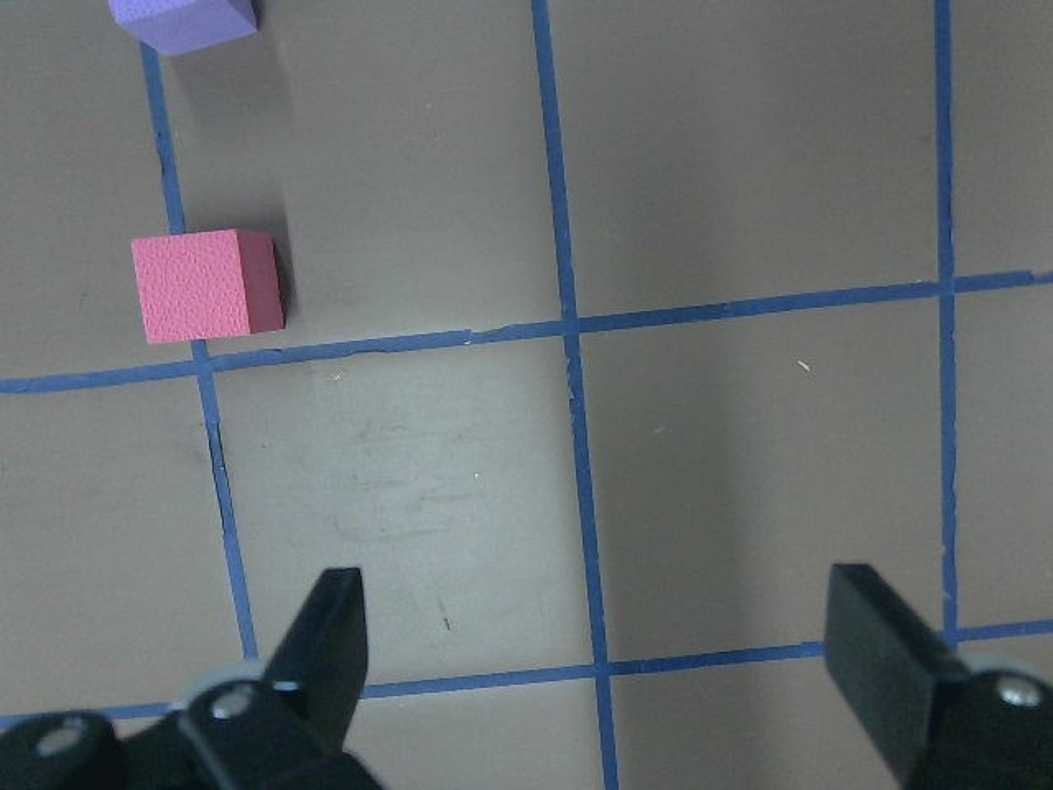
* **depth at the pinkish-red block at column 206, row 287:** 43.1 centimeters
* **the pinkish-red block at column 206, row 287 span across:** 7.9 centimeters
